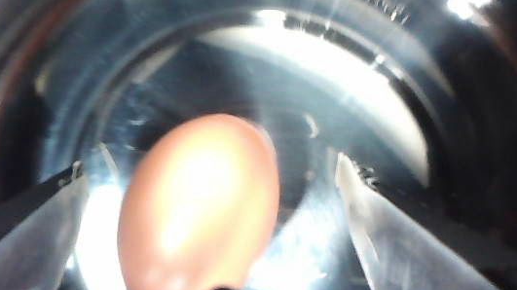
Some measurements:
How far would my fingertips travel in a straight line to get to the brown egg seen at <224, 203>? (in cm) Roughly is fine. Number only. 3
